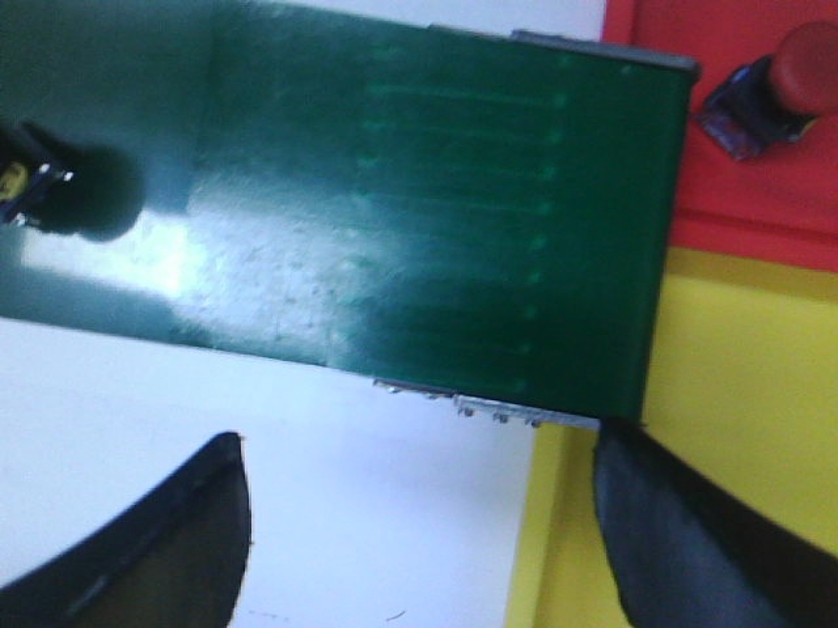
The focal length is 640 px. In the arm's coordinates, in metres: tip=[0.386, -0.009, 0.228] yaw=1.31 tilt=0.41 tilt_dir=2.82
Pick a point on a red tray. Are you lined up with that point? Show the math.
Red tray: at (766, 208)
Spot straight below the gripper: (418, 396)
Gap right in the image: about 0.177 m
Gap up in the image: about 0.085 m
Image right, in the arm's axes = (cos(yaw), sin(yaw)) = (cos(1.31), sin(1.31)) = (0.258, 0.966)
Image up, in the arm's axes = (-sin(yaw), cos(yaw)) = (-0.966, 0.258)
Move = gap right * image right + gap up * image up = 0.177 * (0.258, 0.966) + 0.085 * (-0.966, 0.258) = (-0.036, 0.193) m
Target = tip + move = (0.386, -0.009) + (-0.036, 0.193) = (0.350, 0.184) m
Distance to move = sqrt((-0.036)^2 + 0.193^2) = 0.196 m
Lined up (within 0.02 m)? 0.196 >= 0.02, so no
